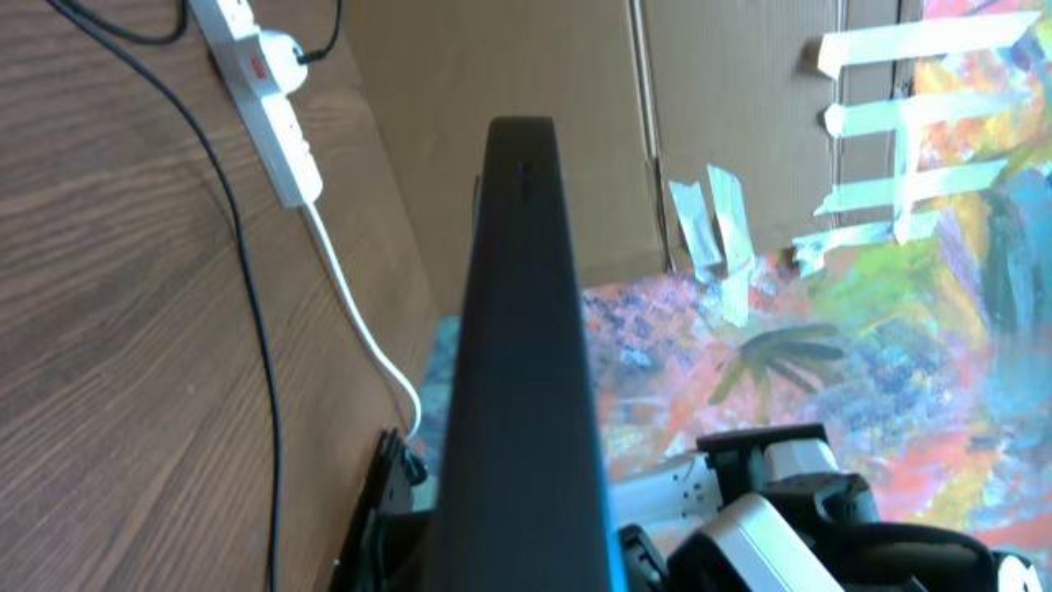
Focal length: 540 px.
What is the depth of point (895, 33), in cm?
82.2
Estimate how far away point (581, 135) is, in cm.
88.2
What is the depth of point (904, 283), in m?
1.025
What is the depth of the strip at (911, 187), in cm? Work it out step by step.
True size ≈ 30.9 cm
Opposite edges: (824, 201), (999, 173)
Size in pixels = sqrt((999 - 824)^2 + (201 - 173)^2) = 177 px
Depth = focal length * true size / size in pixels = 540 * 30.9 / 177 = 94.3 cm
